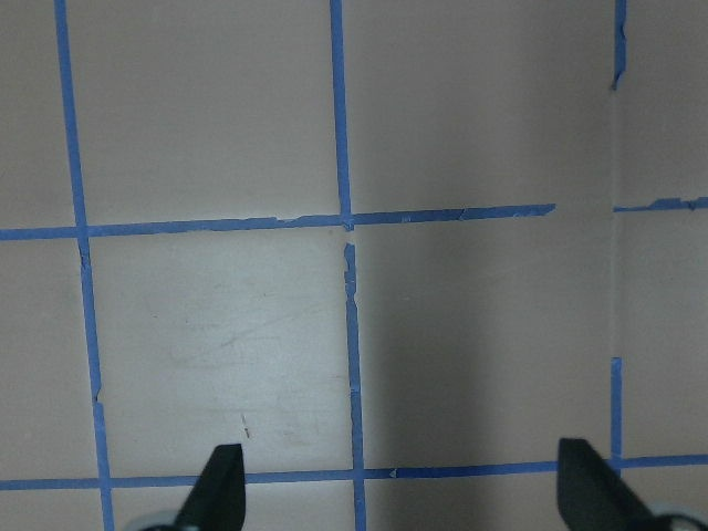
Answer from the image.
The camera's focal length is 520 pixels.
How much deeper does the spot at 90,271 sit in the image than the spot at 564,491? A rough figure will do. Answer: 0.33 meters behind.
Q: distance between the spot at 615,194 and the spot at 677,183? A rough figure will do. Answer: About 0.05 meters, straight-line.
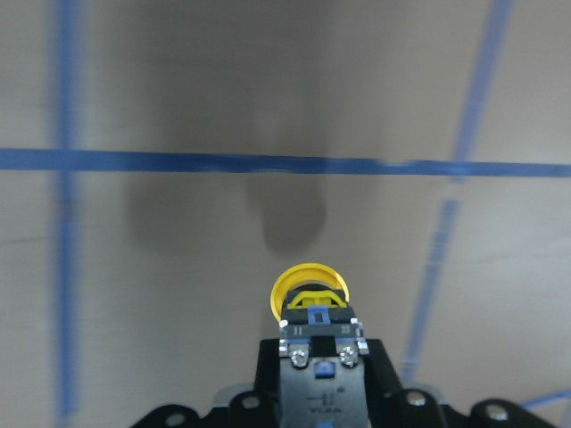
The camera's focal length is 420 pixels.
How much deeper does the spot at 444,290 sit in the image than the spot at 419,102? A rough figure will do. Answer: 0.07 meters behind.
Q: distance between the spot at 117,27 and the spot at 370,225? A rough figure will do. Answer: About 0.18 meters, straight-line.
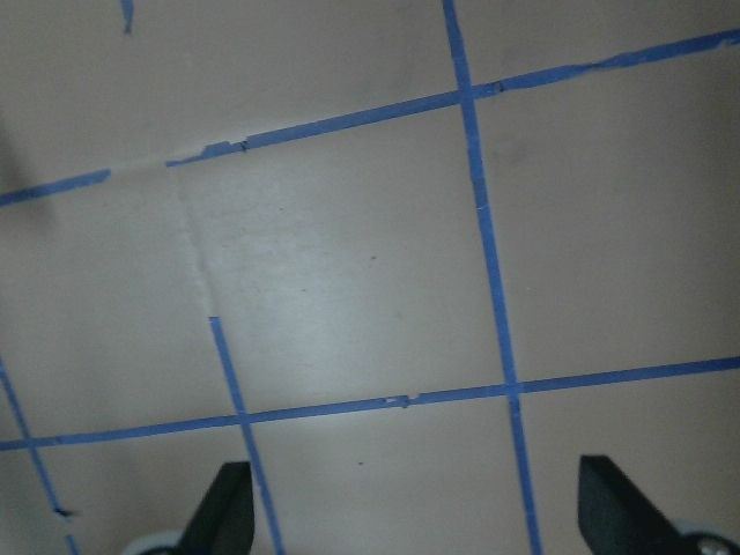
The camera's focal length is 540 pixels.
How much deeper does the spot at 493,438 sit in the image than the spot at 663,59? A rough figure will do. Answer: 0.10 meters behind.
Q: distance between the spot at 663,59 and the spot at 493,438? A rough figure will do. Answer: About 0.32 meters, straight-line.
